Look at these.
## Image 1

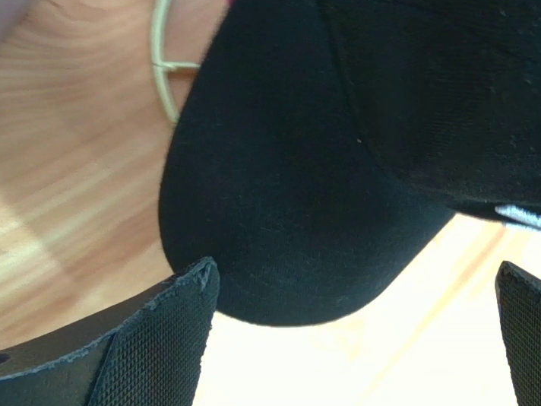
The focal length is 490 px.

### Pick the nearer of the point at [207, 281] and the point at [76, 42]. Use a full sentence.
From the camera's viewpoint, the closer of the point at [207, 281] and the point at [76, 42] is the point at [207, 281].

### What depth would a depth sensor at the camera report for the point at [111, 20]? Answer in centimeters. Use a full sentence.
The point at [111, 20] lies at roughly 22.2 cm from the camera.

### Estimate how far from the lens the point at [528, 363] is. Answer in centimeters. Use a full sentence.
The point at [528, 363] lies at roughly 11.0 cm from the camera.

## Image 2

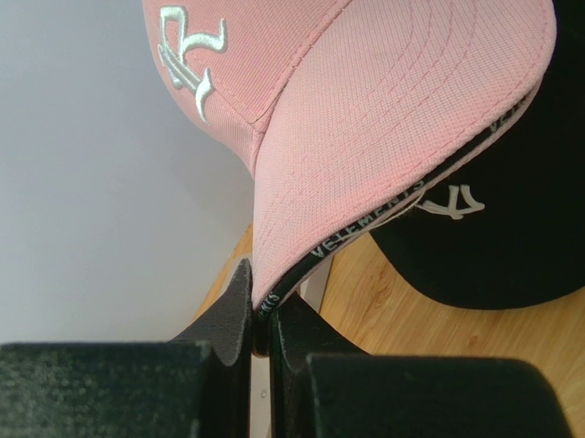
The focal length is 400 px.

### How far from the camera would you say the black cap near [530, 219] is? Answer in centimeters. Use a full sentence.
The black cap near [530, 219] is at a depth of 24.4 cm.

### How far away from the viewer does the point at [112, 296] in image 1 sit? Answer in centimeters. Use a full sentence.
The depth of the point at [112, 296] in image 1 is 21.0 cm.

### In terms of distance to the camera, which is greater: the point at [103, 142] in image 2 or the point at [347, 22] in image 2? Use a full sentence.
Of the point at [103, 142] in image 2 and the point at [347, 22] in image 2, the one farther from the camera is the point at [103, 142] in image 2.

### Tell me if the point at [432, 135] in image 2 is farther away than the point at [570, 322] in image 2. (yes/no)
no

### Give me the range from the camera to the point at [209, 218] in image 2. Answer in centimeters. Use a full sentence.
The distance between the lens and the point at [209, 218] in image 2 is 64.2 cm.

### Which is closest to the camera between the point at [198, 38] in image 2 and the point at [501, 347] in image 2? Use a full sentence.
The nearer to the camera, of the point at [198, 38] in image 2 and the point at [501, 347] in image 2, is the point at [198, 38] in image 2.

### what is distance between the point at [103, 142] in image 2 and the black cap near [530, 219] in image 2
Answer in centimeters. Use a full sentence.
The direct distance between the point at [103, 142] in image 2 and the black cap near [530, 219] in image 2 works out to 52.2 cm.

